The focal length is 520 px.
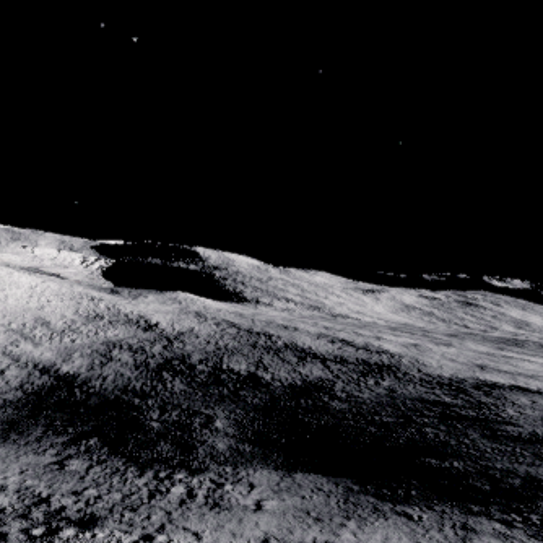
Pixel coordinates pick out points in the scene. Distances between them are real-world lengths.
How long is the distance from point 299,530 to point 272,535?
1525mm

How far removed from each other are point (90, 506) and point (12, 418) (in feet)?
94.4

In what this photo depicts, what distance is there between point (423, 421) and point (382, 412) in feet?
17.0

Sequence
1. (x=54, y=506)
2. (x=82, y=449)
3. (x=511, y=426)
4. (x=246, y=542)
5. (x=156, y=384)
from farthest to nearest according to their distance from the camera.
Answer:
(x=156, y=384), (x=511, y=426), (x=82, y=449), (x=54, y=506), (x=246, y=542)

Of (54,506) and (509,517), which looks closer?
(509,517)

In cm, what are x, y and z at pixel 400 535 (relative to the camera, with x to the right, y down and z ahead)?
(600, 1237, 2256)

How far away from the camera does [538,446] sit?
38.2 meters

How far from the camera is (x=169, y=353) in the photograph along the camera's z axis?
257ft

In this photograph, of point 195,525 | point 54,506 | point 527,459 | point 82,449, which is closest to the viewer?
point 195,525

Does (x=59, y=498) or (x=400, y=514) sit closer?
(x=400, y=514)

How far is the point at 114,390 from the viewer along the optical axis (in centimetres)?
6088

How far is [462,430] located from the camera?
43722 mm

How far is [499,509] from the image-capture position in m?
25.9

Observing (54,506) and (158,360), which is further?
(158,360)

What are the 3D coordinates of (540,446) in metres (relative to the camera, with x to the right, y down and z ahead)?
(20.72, 13.69, 38.20)

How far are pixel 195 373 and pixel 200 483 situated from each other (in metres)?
36.8

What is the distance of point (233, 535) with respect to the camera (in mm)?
22785

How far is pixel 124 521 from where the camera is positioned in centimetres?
2518

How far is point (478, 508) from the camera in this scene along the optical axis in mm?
26361

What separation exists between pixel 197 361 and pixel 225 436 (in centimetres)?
3058

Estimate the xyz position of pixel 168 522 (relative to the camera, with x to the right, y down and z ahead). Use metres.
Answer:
(-5.24, 12.89, 24.96)

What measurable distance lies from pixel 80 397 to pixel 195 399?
43.6ft

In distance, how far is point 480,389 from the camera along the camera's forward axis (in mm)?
64000
